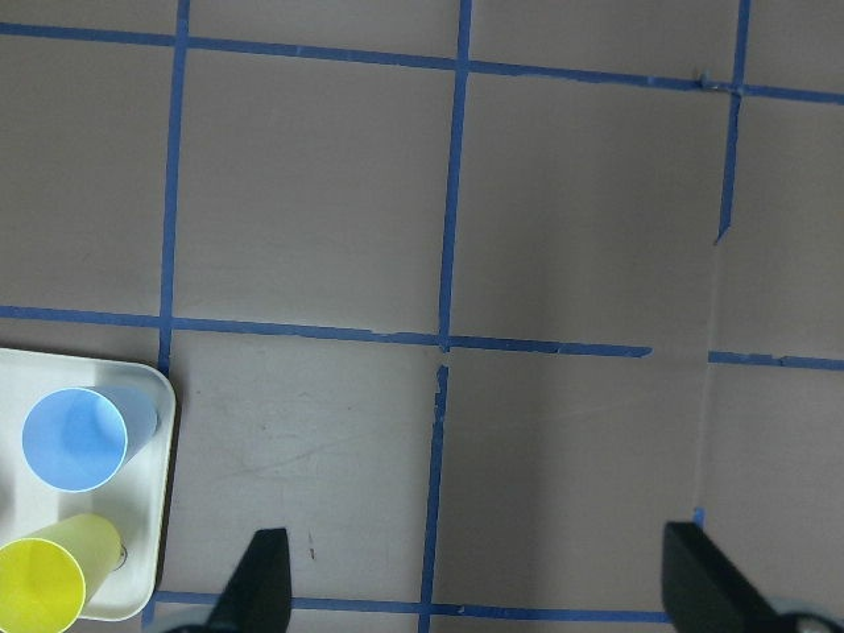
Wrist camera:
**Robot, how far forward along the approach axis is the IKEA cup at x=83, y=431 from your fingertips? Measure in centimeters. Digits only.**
30.7

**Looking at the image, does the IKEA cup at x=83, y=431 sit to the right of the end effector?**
No

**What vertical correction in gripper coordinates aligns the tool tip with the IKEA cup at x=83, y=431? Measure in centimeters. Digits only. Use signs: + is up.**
-6.3

